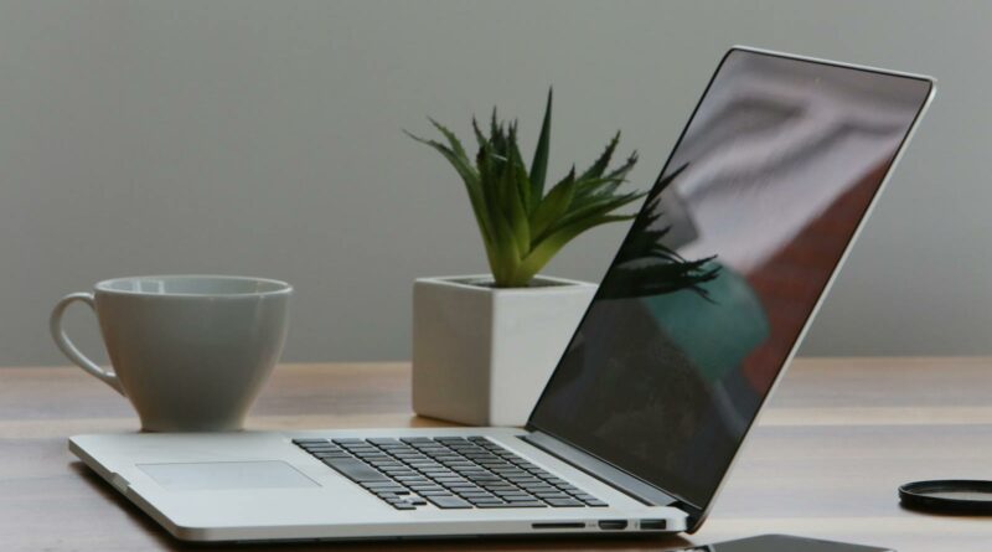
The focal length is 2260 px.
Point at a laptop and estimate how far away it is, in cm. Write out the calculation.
Position in the image: (615, 364)
Opposite edges: (181, 537), (931, 91)
Span in the image = sqrt((931 - 181)**2 + (537 - 91)**2) = 873 px
True span ~ 40.5 cm
Depth = focal length * true span / span in the image = 2260 * 40.5 / 873 = 104.8 cm
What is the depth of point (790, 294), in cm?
100.8
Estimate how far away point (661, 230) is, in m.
1.16
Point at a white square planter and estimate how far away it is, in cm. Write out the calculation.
Position in the image: (489, 345)
Opposite edges: (413, 386), (595, 288)
Span in the image = sqrt((595 - 413)**2 + (386 - 288)**2) = 207 px
True span ~ 11.3 cm
Depth = focal length * true span / span in the image = 2260 * 11.3 / 207 = 123.4 cm
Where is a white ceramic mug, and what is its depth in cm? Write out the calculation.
Position in the image: (184, 345)
Opposite edges: (52, 338), (280, 350)
Span in the image = sqrt((280 - 52)**2 + (350 - 338)**2) = 228 px
True span ~ 11.8 cm
Depth = focal length * true span / span in the image = 2260 * 11.8 / 228 = 117.0 cm
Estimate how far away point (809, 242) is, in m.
1.01
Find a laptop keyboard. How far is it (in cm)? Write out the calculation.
Position in the image: (447, 474)
Opposite edges: (293, 442), (605, 504)
Span in the image = sqrt((605 - 293)**2 + (504 - 442)**2) = 318 px
True span ~ 14.6 cm
Depth = focal length * true span / span in the image = 2260 * 14.6 / 318 = 103.8 cm
